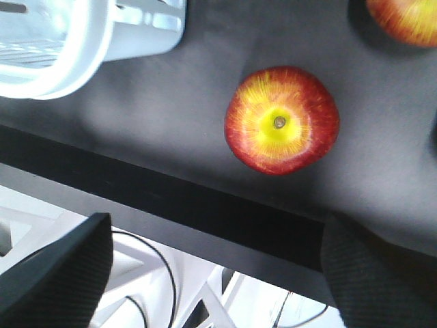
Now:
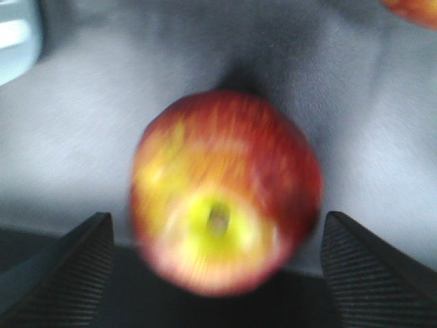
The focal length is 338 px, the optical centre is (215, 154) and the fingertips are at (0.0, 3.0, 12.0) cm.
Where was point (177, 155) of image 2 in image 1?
[263, 86]
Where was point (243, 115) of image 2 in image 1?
[301, 73]
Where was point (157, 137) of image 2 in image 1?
[253, 79]
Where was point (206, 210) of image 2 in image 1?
[274, 117]
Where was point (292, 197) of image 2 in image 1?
[321, 117]
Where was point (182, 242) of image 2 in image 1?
[258, 132]
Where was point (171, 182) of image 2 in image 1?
[258, 98]
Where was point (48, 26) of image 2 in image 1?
[186, 27]
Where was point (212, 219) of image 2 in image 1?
[276, 122]
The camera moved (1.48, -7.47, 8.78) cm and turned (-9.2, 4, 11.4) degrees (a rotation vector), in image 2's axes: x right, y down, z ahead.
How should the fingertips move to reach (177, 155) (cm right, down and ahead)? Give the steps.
Match in image 1: (263, 86)
Lens distortion: small
With the camera's turn undone = (263, 86) rotated by (9.2, -4, -11.4) degrees = (220, 22)
Disparity in y = 22 - 155 = -133 px
Pixels from centre = 22 - 154 = -132 px
Depth = (focal length * move down - pixels from centre * move ahead) / disparity = (338 * (-7.47) - (-132) * 8.78) / (-133) = (-2524.86 - (-1158.96)) / (-133) = -1365.9 / (-133) = 10.3 cm
Right of the camera = (x - centre x) * depth / focal length = (177 - 215) * 10.3 / 338 = -1.2 cm
Down from the camera = (y - centre y) * depth / focal length = (155 - 154) * 10.3 / 338 = 0.0 cm
From the fingertips = (right, down, depth) - fingertips = (-1.2, 0.0, 10.3) - (0.0, 3.0, 12.0) = (-1.2, -3.0, -1.7) cm
Is that point where the fingertips would close? no
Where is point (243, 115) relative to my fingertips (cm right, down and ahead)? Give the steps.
Match in image 1: (301, 73)
Lens distortion: small
With the camera's turn undone = (301, 73) rotated by (9.2, -4, -11.4) degrees = (257, 1)
Disparity in y = 1 - 115 = -114 px
Pixels from centre = 1 - 154 = -153 px
Depth = (focal length * move down - pixels from centre * move ahead) / disparity = (338 * (-7.47) - (-153) * 8.78) / (-114) = (-2524.86 - (-1343.34)) / (-114) = -1181.52 / (-114) = 10.4 cm
Right of the camera = (x - centre x) * depth / focal length = (243 - 215) * 10.4 / 338 = 0.9 cm
Down from the camera = (y - centre y) * depth / focal length = (115 - 154) * 10.4 / 338 = -1.2 cm
From the fingertips = (right, down, depth) - fingertips = (0.9, -1.2, 10.4) - (0.0, 3.0, 12.0) = (0.9, -4.2, -1.6) cm
Is that point where the fingertips would close? no
